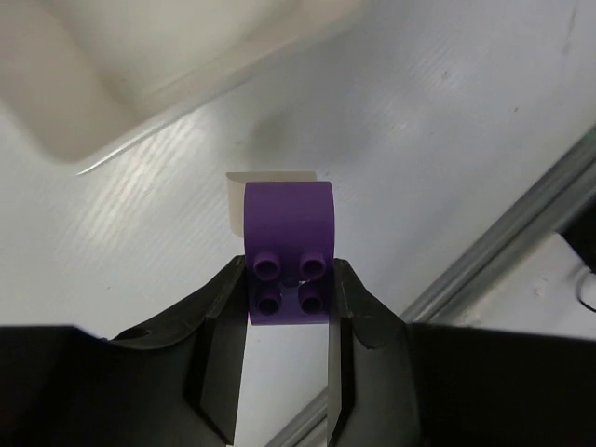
Let me know the depth of the metal rail seen at (504, 241). Reply in plain English.
Answer: 297 mm, roughly.
Depth estimate for point (188, 376), please. Reply in plain English.
Answer: Estimated at 69 mm.
I want to know how far the purple brick seen at (288, 247) is from the camera. Reply in plain English.
Answer: Around 127 mm.
What's the depth of point (142, 181) in this frame? Reply in plain English.
Answer: It's 232 mm away.
Does point (445, 253) appear closer to the camera than point (210, 171) in this picture? True or false?
Answer: false
Is it point (263, 218) or point (36, 384) that's farther from the camera? Reply in plain English.
Answer: Point (263, 218), I'd say.
How far does point (412, 317) lie from the point of view of this shot? Reply in plain English.
Answer: It's roughly 315 mm from the lens.
